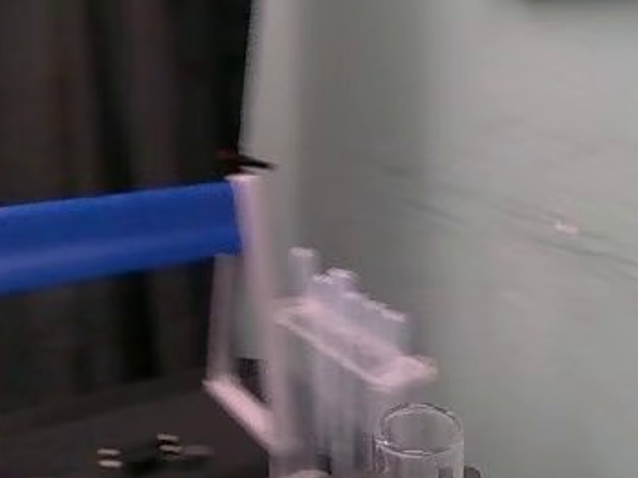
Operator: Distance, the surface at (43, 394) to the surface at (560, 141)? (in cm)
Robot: roughly 87.7 cm
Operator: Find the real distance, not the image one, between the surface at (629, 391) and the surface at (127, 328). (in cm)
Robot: Around 76.1 cm, point to point.
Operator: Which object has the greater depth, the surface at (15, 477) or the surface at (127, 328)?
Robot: I think the surface at (127, 328).
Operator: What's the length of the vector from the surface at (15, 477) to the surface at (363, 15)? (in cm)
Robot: Around 71.3 cm, point to point.
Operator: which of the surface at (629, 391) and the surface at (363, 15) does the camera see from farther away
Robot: I think the surface at (363, 15).
